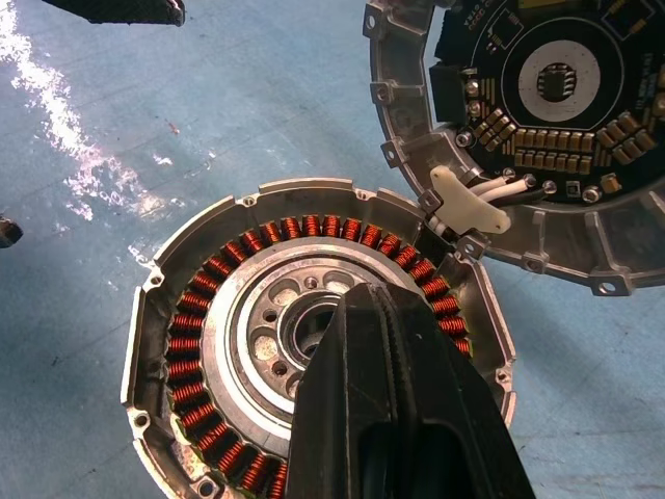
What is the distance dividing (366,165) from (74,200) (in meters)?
0.12

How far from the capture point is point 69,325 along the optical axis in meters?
0.14

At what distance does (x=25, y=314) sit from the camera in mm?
138

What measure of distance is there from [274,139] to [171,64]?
7.8cm

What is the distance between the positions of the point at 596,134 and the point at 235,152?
0.463ft

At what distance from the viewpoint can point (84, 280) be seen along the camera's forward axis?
0.479ft

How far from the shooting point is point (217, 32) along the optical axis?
23.4cm

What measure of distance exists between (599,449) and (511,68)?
11.9 cm

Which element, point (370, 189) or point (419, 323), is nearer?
point (419, 323)

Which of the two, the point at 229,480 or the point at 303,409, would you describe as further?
the point at 229,480

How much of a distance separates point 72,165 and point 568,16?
7.26 inches

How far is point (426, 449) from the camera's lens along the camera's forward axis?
59 millimetres

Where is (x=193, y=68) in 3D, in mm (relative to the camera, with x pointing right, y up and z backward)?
(-70, 96, -215)

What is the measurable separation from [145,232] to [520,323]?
14.4cm

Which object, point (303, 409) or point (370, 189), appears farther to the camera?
point (370, 189)

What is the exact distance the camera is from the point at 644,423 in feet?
0.45

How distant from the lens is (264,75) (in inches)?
8.50

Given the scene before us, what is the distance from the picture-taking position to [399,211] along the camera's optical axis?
0.422 ft

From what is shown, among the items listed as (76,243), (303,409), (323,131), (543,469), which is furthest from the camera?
(323,131)

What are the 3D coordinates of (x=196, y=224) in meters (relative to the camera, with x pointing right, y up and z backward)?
(-0.038, 0.008, -0.121)

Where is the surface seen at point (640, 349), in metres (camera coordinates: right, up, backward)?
(0.115, -0.037, -0.148)

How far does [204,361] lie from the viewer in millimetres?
107

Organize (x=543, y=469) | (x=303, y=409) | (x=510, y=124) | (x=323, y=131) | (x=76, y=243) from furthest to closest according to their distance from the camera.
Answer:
(x=323, y=131), (x=76, y=243), (x=543, y=469), (x=510, y=124), (x=303, y=409)
